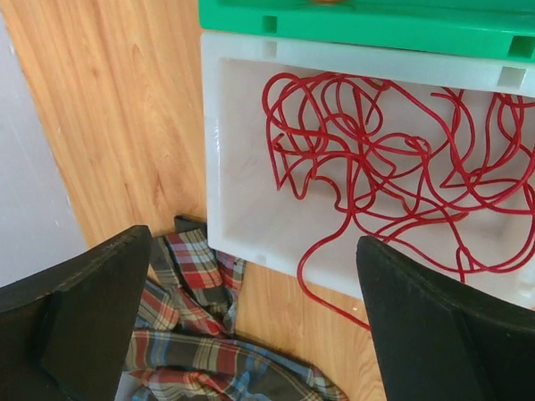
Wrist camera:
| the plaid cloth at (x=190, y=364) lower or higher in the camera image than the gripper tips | lower |
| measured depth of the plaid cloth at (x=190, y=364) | 373 mm |
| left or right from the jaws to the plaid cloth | left |
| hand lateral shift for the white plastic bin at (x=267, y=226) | 7 mm to the right |
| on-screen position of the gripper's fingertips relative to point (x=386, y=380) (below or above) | above |
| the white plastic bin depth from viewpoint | 224 mm |
